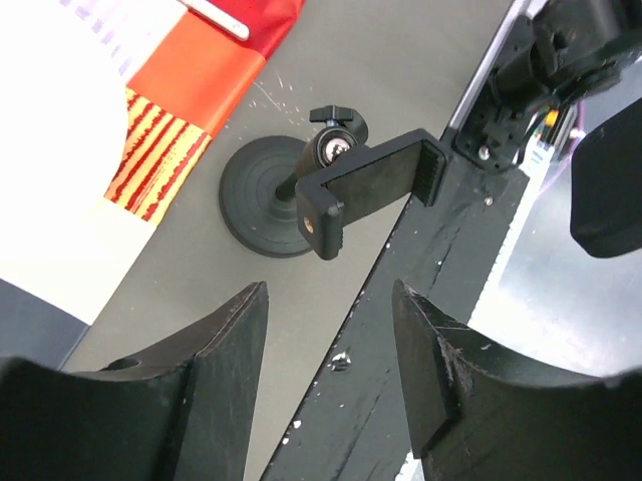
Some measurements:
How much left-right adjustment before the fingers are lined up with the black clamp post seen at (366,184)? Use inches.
0.7 in to the right
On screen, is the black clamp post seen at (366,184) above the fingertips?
yes
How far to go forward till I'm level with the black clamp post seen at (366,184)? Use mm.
53 mm
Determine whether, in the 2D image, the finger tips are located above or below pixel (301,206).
below
